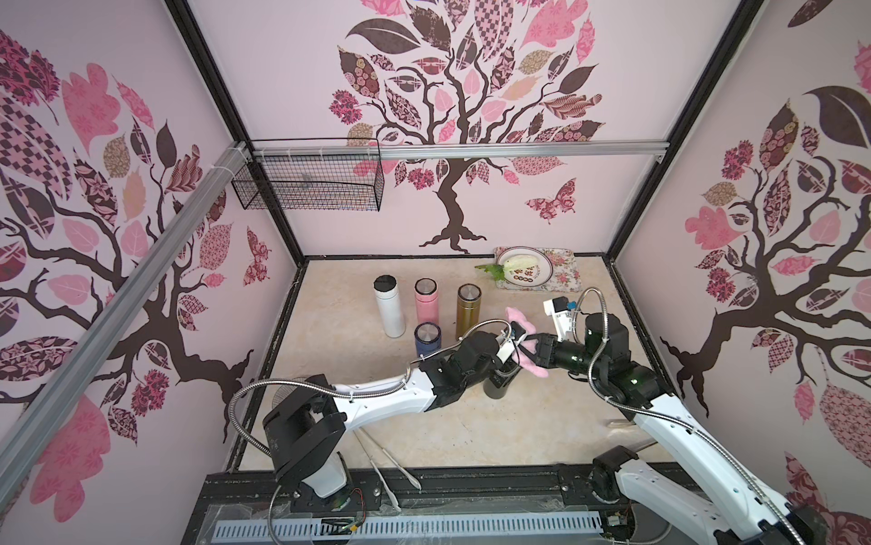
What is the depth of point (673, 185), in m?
1.01
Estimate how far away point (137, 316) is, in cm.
56.9
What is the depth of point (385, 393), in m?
0.51
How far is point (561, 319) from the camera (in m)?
0.68
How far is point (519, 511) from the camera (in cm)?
72.6
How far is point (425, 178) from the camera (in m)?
1.05
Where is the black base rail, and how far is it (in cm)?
(225, 496), 75.9 cm
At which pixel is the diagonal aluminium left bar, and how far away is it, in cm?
(159, 262), 61.6 cm
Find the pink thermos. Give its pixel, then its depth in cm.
(426, 288), 86.2 cm
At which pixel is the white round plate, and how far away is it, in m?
(545, 264), 1.185 m
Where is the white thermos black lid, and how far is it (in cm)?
(385, 288), 84.8 cm
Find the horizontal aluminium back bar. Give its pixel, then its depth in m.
(261, 151), 0.917 m
